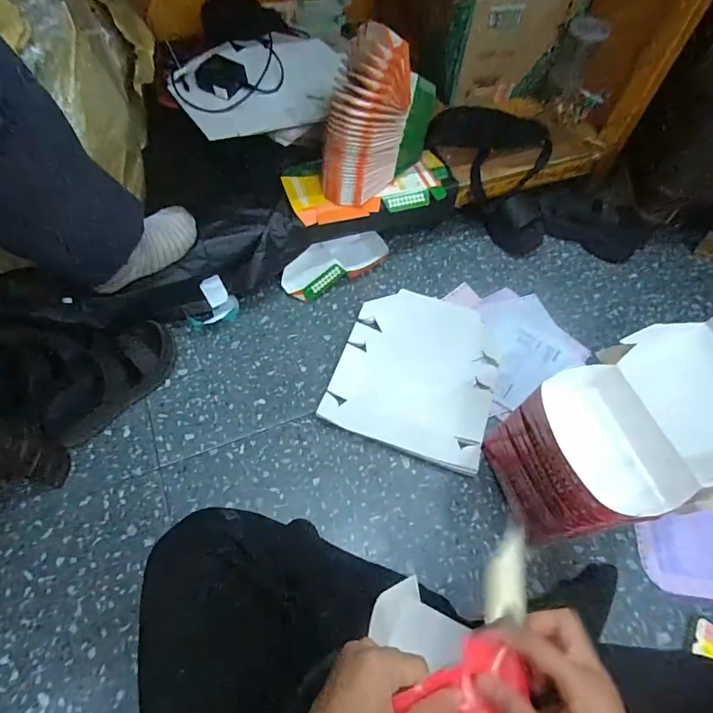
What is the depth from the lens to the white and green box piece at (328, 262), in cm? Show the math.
Edges: (282, 288), (380, 236)
Real span across the line of sight: about 24.7 cm
Span in the image = sqrt((380 - 282)^2 + (288 - 236)^2) = 111 px
Focal length: about 430 px
Distance from the camera = focal length * real span / span in the image = 430 * 24.7 / 111 = 95.7 cm
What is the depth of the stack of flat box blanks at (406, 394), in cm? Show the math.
Edges: (344, 348), (492, 405)
Real span across the line of sight: about 30.9 cm
Span in the image = sqrt((492 - 344)^2 + (405 - 348)^2) = 159 px
Distance from the camera = focal length * real span / span in the image = 430 * 30.9 / 159 = 83.6 cm
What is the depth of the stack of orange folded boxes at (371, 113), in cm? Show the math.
Edges: (382, 23), (340, 206)
Real span across the line of sight: about 34.4 cm
Span in the image = sqrt((382 - 340)^2 + (206 - 23)^2) = 188 px
Distance from the camera = focal length * real span / span in the image = 430 * 34.4 / 188 = 78.7 cm
